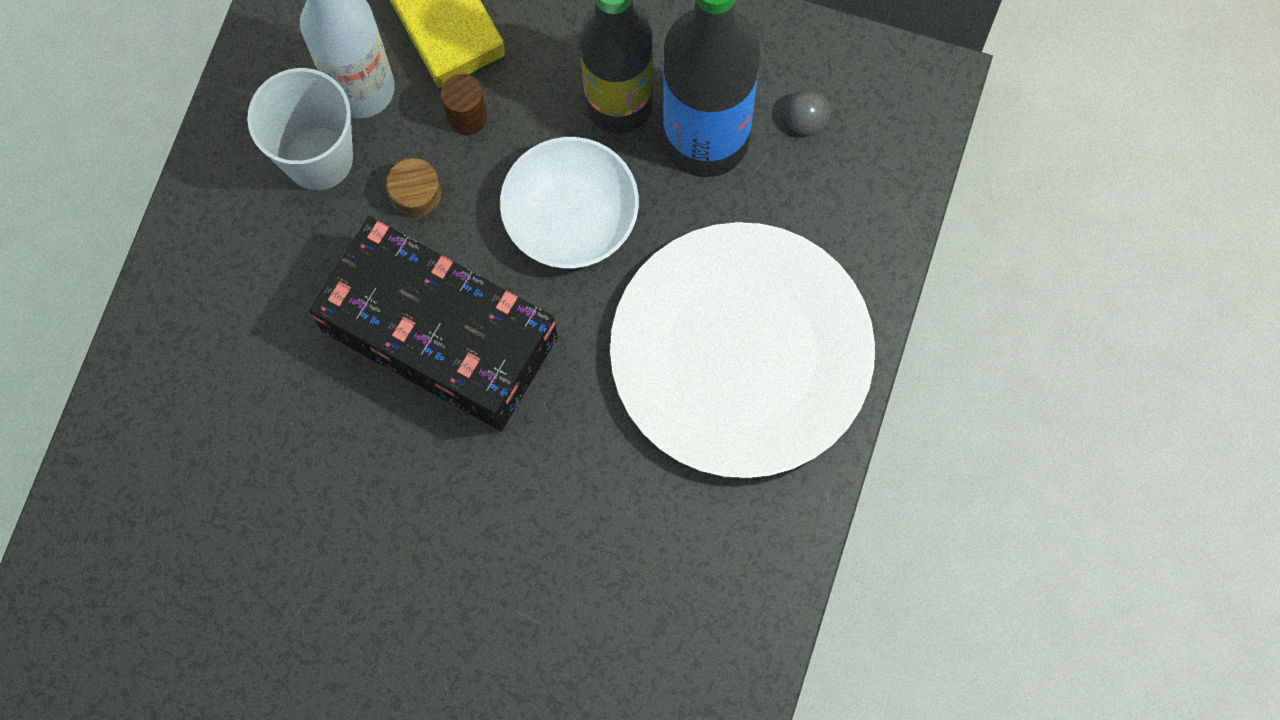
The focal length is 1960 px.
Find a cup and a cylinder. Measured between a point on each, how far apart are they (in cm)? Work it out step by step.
Cup: at (304, 126), depth ≈ 171.8 cm
Cylinder: at (464, 104), depth ≈ 167.5 cm
Offset in the image plane ≈ 14.5 cm
Depth offset = 171.8 − 167.5 = 4.3 cm
Straight-line distance = √(offset in the image plane² + depth offset²) = √(14.5² + 4.3²) = 15.1 cm
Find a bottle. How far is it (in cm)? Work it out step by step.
Position in the image: (709, 88)
Edges: (664, 87), (755, 89)
Apparent size = √((755 − 664)² + (89 − 87)²) = 91 px
Real size ≈ 7.2 cm
Distance from the camera = focal length × real size ÷ apparent size = 1960 × 7.2 ÷ 91 = 155.1 cm
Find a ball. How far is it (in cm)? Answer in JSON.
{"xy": [807, 111], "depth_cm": 168.8}
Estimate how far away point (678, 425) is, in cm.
164.5
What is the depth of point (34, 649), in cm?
161.3
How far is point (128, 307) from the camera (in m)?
1.689
